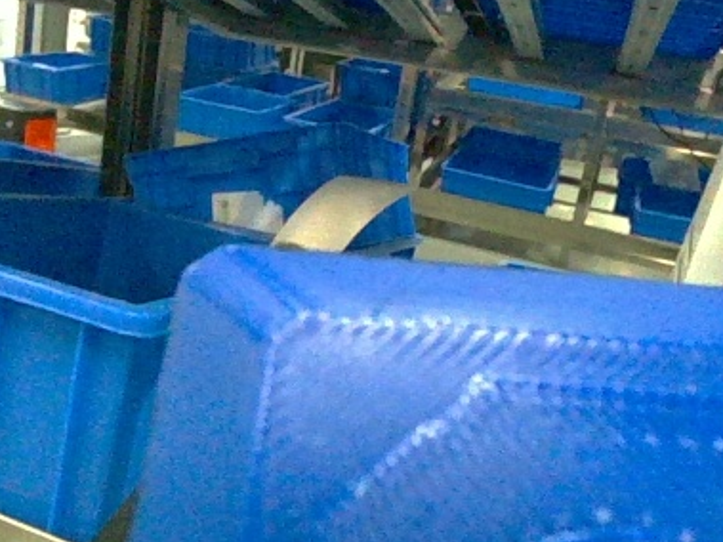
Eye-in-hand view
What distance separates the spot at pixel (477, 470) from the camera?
around 6.0cm
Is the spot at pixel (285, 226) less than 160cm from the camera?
yep
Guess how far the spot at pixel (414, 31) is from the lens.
around 118.2cm
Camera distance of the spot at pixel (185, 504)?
around 6.7cm
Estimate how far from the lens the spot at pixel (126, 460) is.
around 49.3cm
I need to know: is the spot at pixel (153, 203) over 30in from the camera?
yep
